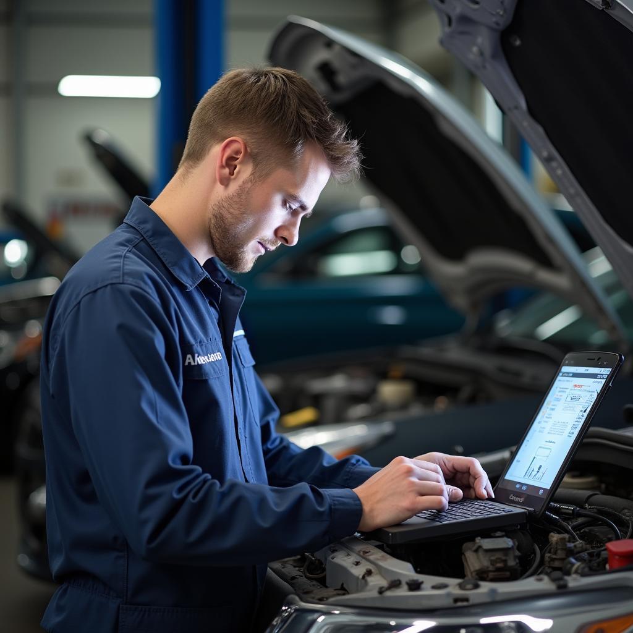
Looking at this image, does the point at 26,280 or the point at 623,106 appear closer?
the point at 623,106

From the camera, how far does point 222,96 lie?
1.40 metres

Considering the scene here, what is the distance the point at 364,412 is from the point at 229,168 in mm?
1895

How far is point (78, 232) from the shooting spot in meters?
12.5

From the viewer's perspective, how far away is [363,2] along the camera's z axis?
12.1 m

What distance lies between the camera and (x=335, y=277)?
5.66m

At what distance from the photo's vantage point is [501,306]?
5496 mm

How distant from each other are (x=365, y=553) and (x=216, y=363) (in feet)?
1.27

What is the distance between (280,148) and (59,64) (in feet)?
38.7

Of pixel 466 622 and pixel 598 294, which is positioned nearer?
pixel 466 622

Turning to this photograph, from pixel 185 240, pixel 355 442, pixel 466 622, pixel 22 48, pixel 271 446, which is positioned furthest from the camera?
pixel 22 48

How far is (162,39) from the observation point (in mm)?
4105

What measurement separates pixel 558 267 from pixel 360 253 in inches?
117

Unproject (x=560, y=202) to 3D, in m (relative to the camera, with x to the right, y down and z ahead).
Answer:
(1.66, -0.77, 5.85)

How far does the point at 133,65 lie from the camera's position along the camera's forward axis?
1216cm

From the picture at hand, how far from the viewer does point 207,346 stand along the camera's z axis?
4.53ft

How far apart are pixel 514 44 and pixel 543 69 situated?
0.09 metres

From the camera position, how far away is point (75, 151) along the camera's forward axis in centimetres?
1244

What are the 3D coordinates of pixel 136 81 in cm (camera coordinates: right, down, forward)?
(-256, -335, 1230)

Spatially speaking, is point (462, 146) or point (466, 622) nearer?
point (466, 622)

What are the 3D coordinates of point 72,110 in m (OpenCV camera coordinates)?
(-3.50, -2.95, 12.36)

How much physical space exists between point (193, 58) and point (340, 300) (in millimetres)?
2015

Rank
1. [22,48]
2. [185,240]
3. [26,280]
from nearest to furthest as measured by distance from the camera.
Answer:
[185,240] < [26,280] < [22,48]
